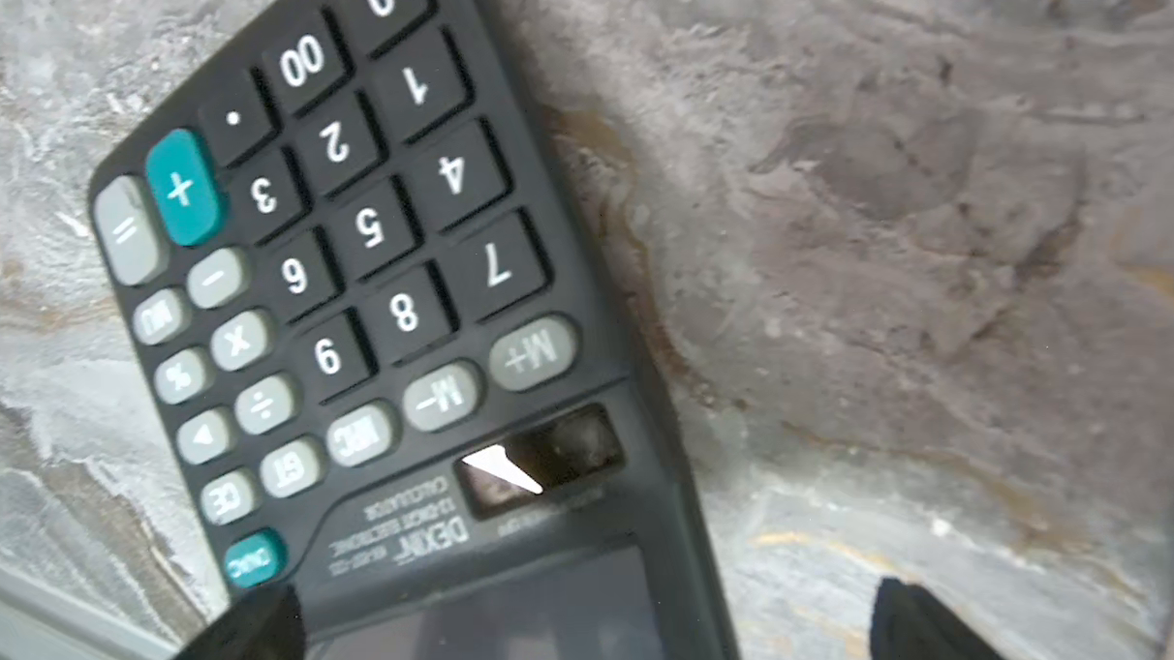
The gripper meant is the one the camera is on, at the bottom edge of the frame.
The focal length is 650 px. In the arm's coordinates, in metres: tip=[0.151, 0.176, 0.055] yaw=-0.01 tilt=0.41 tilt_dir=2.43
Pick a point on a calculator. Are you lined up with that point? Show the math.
Calculator: pixel (412, 396)
Spot straight below the gripper: (631, 535)
Offset right in the picture ~ -0.045 m
Offset up in the picture ~ 0.017 m
Picture right, in the arm's axes = (cos(yaw), sin(yaw)) = (cos(-0.01), sin(-0.01)) = (1.000, -0.010)
Picture up, in the arm's axes = (-sin(yaw), cos(yaw)) = (0.010, 1.000)
Move = offset right * picture right + offset up * picture up = -0.045 * (1.000, -0.010) + 0.017 * (0.010, 1.000) = (-0.045, 0.017) m
New position = tip + move = (0.151, 0.176) + (-0.045, 0.017) = (0.106, 0.193) m
Length of the move = sqrt((-0.045)**2 + 0.017**2) = 0.048 m
Lined up (within 0.02 m)? 0.048 >= 0.02, so no
